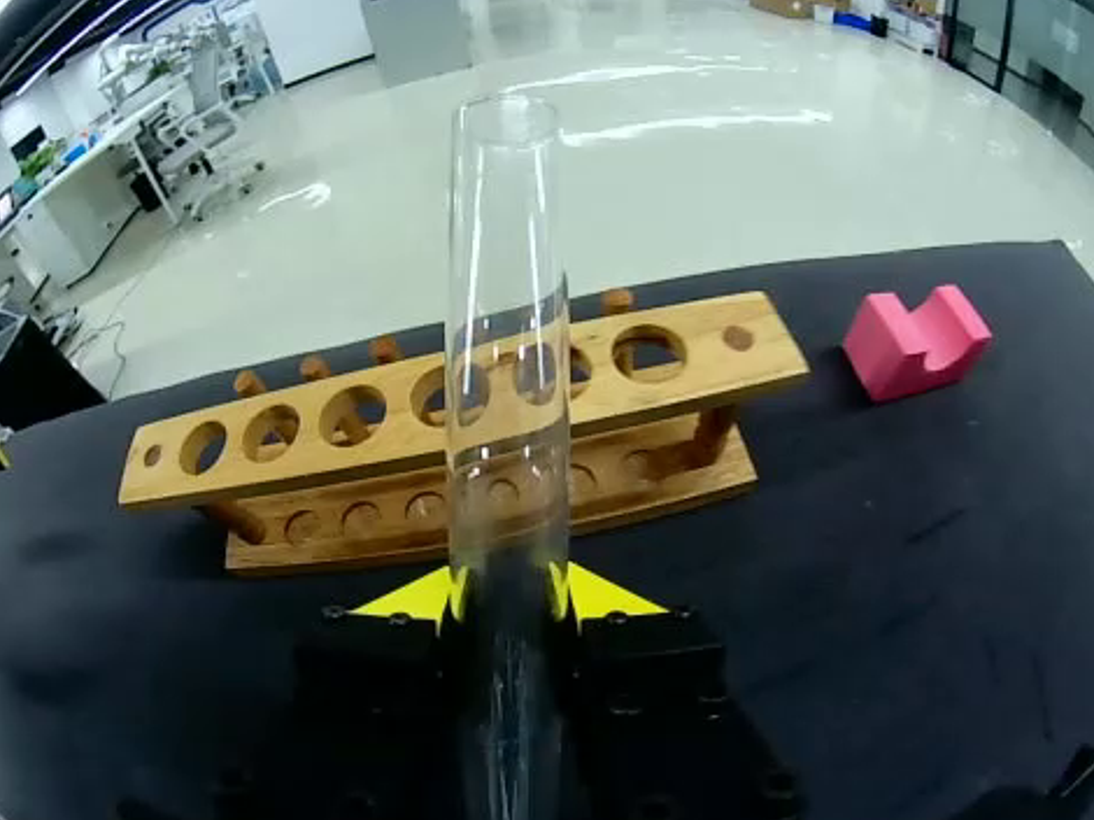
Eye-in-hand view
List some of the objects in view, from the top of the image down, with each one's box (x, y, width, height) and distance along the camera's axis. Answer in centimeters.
white office chair: [154, 42, 111, 177]; 216.4 cm
pink foam block: [843, 284, 149, 117]; 18.4 cm
wooden test tube rack: [119, 291, 689, 284]; 13.2 cm

